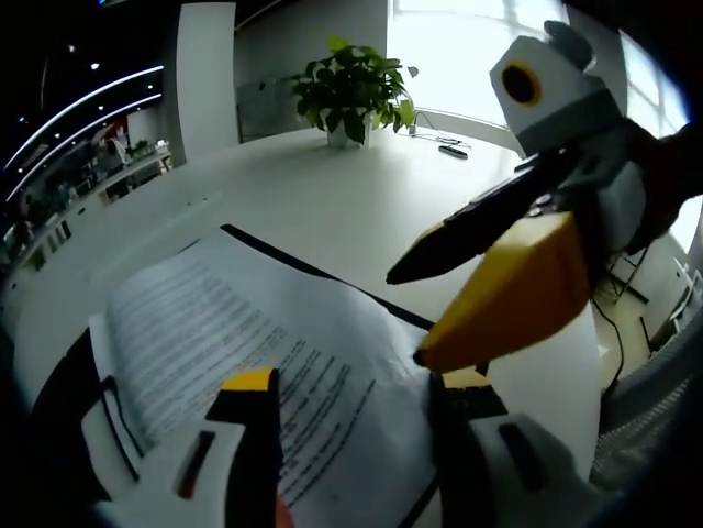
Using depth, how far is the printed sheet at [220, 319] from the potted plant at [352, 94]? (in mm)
597 millimetres
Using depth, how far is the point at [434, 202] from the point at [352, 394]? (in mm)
292 millimetres
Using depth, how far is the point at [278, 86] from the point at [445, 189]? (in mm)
2932 millimetres
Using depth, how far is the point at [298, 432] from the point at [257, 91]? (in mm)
3459 millimetres
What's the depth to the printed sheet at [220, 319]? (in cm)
14.6 centimetres
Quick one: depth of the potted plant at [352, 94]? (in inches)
19.1 inches
